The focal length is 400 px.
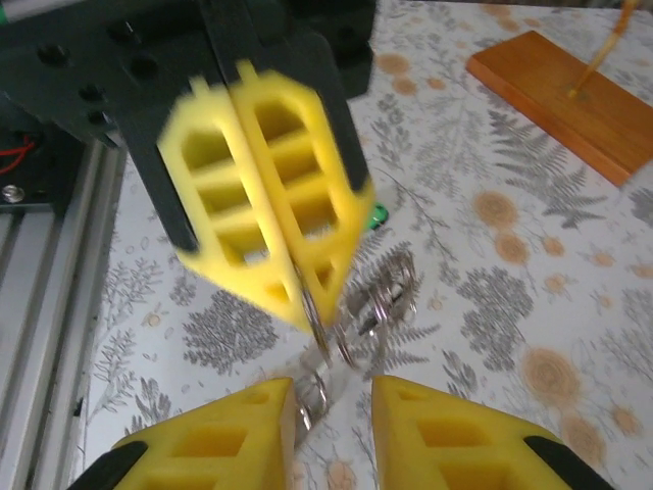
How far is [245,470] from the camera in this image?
2.25 inches

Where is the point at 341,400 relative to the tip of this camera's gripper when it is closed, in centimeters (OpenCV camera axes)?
(0.6, 6.5, 16.4)

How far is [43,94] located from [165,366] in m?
0.20

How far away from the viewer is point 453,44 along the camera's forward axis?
493 mm

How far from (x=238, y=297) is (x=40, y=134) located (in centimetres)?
22.1

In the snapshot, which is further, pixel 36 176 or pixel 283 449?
pixel 36 176

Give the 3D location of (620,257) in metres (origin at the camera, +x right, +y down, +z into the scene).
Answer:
(0.253, 0.011, 0.342)

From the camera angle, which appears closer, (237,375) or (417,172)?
(237,375)

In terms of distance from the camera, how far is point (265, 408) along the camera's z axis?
7.4cm

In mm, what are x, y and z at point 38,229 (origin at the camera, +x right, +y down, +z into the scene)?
(-224, -12, 302)

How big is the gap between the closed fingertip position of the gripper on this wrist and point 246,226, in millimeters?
45

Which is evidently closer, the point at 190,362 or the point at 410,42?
the point at 190,362

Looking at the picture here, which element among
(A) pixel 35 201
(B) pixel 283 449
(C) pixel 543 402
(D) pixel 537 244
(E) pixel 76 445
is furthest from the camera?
(D) pixel 537 244

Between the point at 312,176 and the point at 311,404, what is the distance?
0.19 m

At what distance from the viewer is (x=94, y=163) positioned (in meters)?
0.34

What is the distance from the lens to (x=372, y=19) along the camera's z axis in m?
0.12

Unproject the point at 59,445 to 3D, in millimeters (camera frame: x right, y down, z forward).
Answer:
(-162, 121, 236)

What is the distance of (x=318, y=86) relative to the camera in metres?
0.09

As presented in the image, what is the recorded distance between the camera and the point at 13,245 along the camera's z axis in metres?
0.29

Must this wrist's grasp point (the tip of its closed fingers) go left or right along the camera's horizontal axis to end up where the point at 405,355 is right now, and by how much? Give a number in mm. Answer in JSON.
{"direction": "right", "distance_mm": 52}

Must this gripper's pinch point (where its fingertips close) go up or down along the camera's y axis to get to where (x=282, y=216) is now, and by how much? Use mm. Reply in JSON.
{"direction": "up", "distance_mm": 42}

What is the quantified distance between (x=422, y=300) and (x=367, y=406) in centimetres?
8.9

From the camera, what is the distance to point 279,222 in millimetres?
95

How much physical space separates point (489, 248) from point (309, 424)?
0.663ft

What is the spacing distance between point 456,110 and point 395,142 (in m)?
0.09

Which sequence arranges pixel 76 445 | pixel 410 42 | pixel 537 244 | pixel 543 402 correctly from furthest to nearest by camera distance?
pixel 410 42, pixel 537 244, pixel 543 402, pixel 76 445

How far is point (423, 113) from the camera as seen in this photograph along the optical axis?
41.6cm
